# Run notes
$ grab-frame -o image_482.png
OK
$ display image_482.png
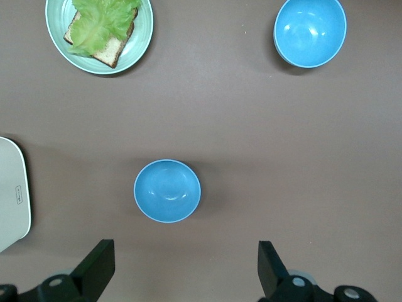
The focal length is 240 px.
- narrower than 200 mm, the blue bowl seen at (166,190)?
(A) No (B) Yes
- (B)
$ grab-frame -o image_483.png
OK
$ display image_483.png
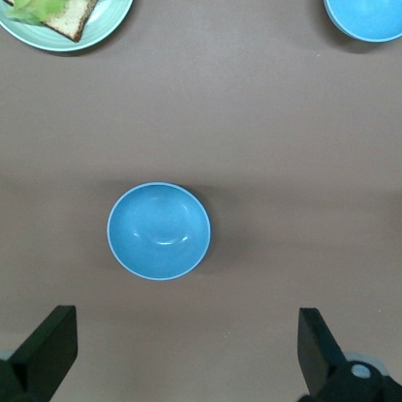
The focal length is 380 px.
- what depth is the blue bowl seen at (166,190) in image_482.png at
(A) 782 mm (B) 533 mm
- (B)
